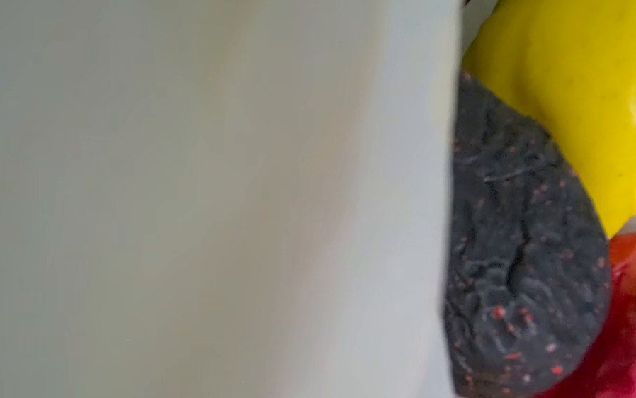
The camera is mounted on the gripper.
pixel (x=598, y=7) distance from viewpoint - 92 mm
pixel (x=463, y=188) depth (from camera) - 79 mm
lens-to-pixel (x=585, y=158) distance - 90 mm
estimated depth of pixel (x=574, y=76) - 92 mm
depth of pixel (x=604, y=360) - 97 mm
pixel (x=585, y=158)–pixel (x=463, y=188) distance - 29 mm
